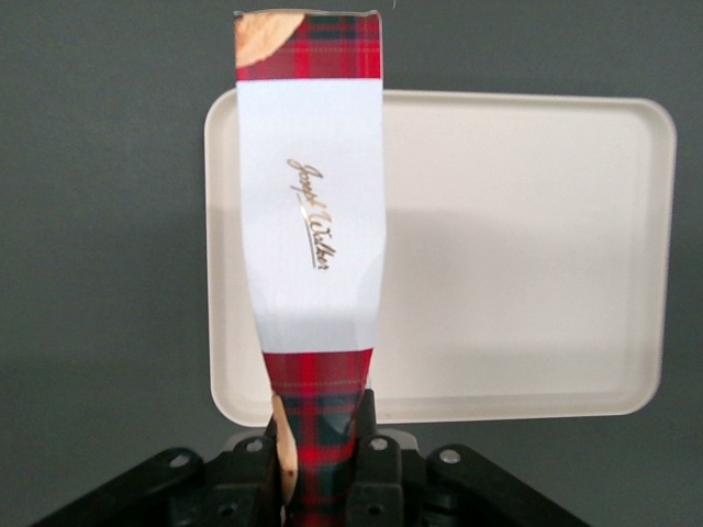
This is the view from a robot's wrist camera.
I need the actual distance from the spot at (x=53, y=289) to the red cookie box at pixel (x=313, y=231), not the on-screen one.
A: 0.22 meters
B: 0.33 meters
B
what is distance of the red cookie box at pixel (x=313, y=231) to the camera
A: 0.06 meters
B: 0.11 meters
B
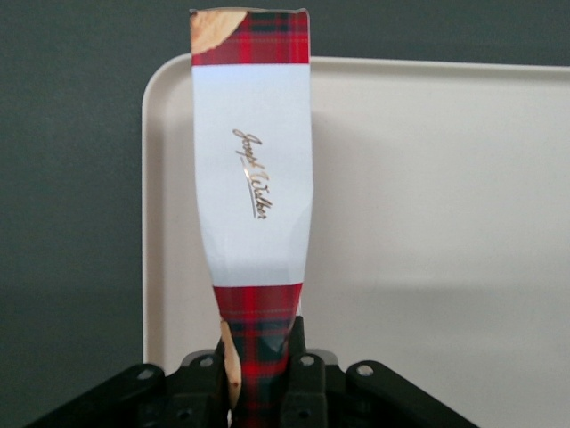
I need the actual distance from the pale pink tray at pixel (x=427, y=224) to the red cookie box at pixel (x=254, y=205), not the on-screen one.
A: 0.16 meters
B: 0.34 meters
A
what is distance of the spot at (x=176, y=39) to the camera
A: 0.12 meters
B: 0.21 meters
C: 0.38 meters
B
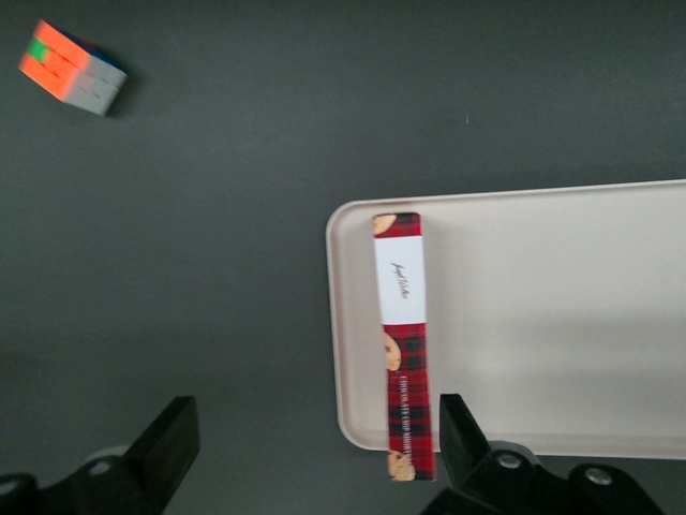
I need the actual distance from the box at pixel (x=405, y=341) to the tray at pixel (x=556, y=321), not the on-screen one.
A: 0.10 meters
B: 0.26 meters
C: 0.16 meters
C
what is distance of the tray at pixel (x=556, y=321) to the camera
A: 0.40 meters
B: 0.10 meters
C: 0.79 meters
D: 0.20 meters
A
